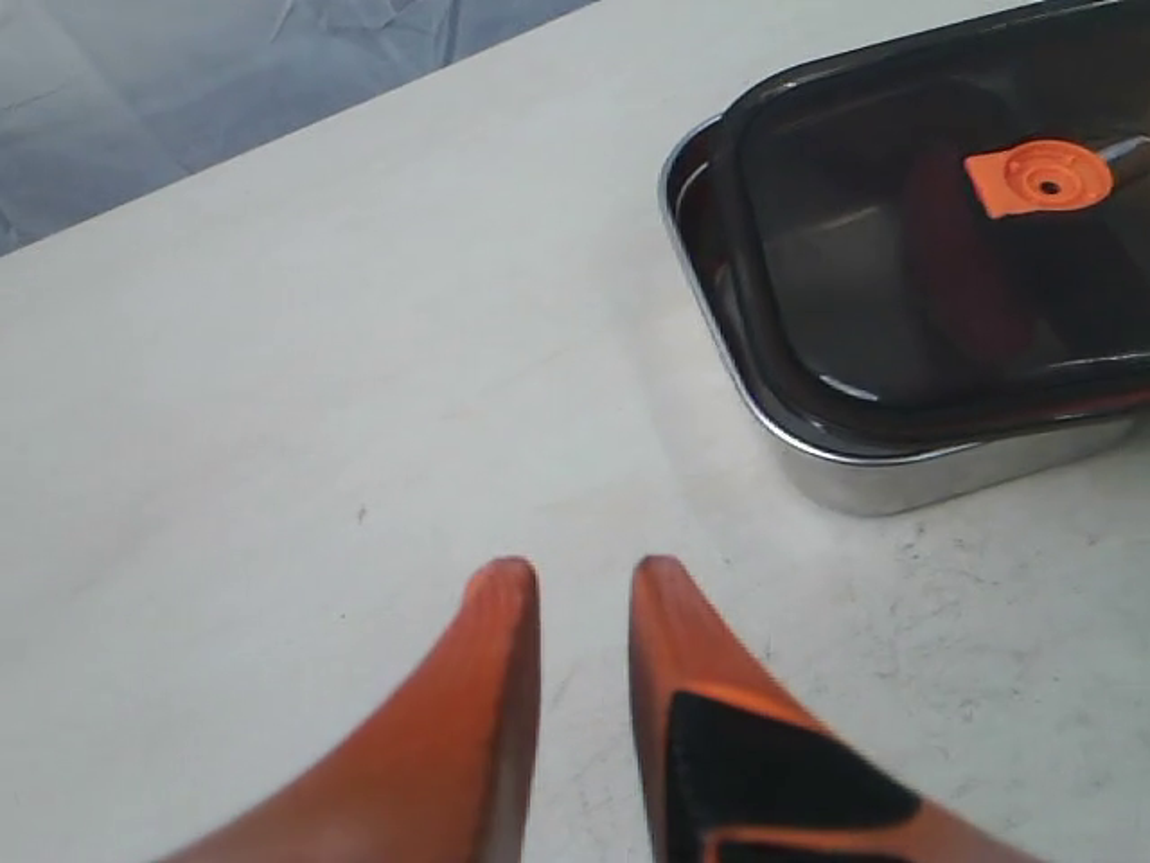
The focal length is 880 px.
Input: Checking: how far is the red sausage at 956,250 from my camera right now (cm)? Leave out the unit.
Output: 25.2
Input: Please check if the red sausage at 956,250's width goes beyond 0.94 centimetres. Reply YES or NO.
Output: YES.
